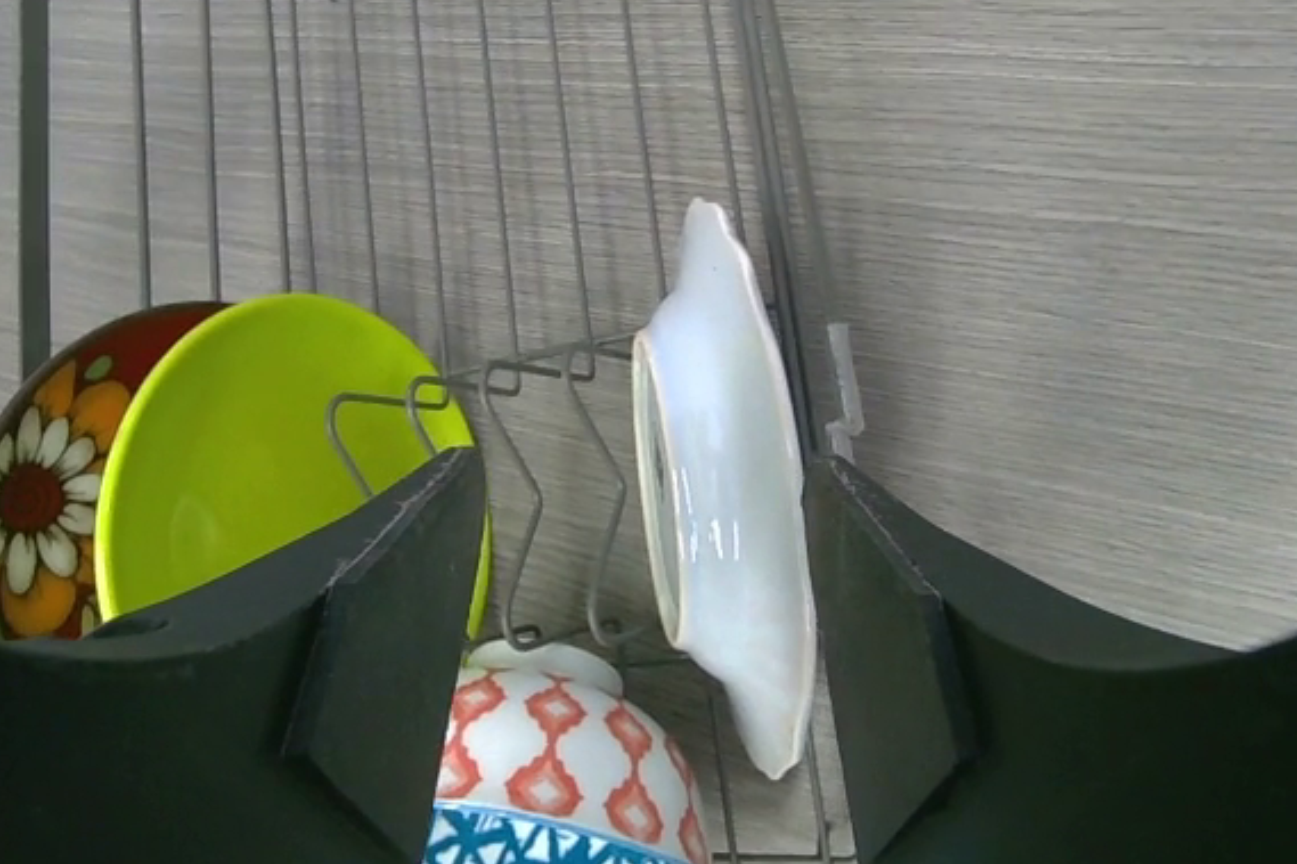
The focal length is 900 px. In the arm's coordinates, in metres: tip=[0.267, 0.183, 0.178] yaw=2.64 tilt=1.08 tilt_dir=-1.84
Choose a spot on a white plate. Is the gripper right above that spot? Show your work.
White plate: at (721, 468)
Where the gripper would land: (719, 482)
Gap right in the picture ~ 0.000 m
Gap up in the picture ~ 0.002 m
Picture right, in the arm's axes = (cos(yaw), sin(yaw)) = (cos(2.64), sin(2.64)) = (-0.877, 0.481)
Picture up, in the arm's axes = (-sin(yaw), cos(yaw)) = (-0.481, -0.877)
Move = gap right * picture right + gap up * picture up = 0.000 * (-0.877, 0.481) + 0.002 * (-0.481, -0.877) = (-0.001, -0.002) m
New position = tip + move = (0.267, 0.183) + (-0.001, -0.002) = (0.266, 0.181) m
Length of the move = sqrt((-0.001)**2 + (-0.002)**2) = 0.002 m
Lined up (within 0.02 m)? 0.002 < 0.02, so yes
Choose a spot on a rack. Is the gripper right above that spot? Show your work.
Rack: at (436, 83)
Where the gripper would land: (719, 482)
Gap right in the picture ~ -0.164 m
Gap up in the picture ~ 0.171 m
Picture right, in the arm's axes = (cos(yaw), sin(yaw)) = (cos(2.64), sin(2.64)) = (-0.877, 0.481)
Picture up, in the arm's axes = (-sin(yaw), cos(yaw)) = (-0.481, -0.877)
Move = gap right * picture right + gap up * picture up = -0.164 * (-0.877, 0.481) + 0.171 * (-0.481, -0.877) = (0.062, -0.229) m
New position = tip + move = (0.267, 0.183) + (0.062, -0.229) = (0.329, -0.046) m
Length of the move = sqrt(0.062**2 + (-0.229)**2) = 0.237 m
Lined up (within 0.02 m)? 0.237 >= 0.02, so no
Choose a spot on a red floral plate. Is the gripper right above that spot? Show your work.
Red floral plate: at (30, 491)
Where the gripper would land: (719, 482)
Gap right in the picture ~ -0.192 m
Gap up in the picture ~ -0.004 m
Picture right, in the arm's axes = (cos(yaw), sin(yaw)) = (cos(2.64), sin(2.64)) = (-0.877, 0.481)
Picture up, in the arm's axes = (-sin(yaw), cos(yaw)) = (-0.481, -0.877)
Move = gap right * picture right + gap up * picture up = -0.192 * (-0.877, 0.481) + (-0.004) * (-0.481, -0.877) = (0.170, -0.089) m
New position = tip + move = (0.267, 0.183) + (0.170, -0.089) = (0.437, 0.094) m
Length of the move = sqrt(0.170**2 + (-0.089)**2) = 0.192 m
Lined up (within 0.02 m)? 0.192 >= 0.02, so no
